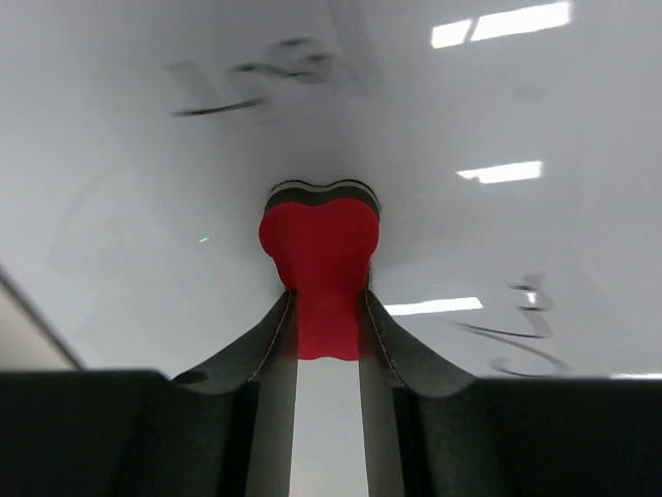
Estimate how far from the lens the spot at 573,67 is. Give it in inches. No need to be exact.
~4 in.
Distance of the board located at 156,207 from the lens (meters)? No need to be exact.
~0.15 m.
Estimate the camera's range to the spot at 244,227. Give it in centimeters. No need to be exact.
~15 cm.
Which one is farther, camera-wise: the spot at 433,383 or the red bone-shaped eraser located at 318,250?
The red bone-shaped eraser located at 318,250.
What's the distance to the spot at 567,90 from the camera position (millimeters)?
~116 mm.
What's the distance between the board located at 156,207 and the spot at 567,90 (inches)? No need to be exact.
~6 in.
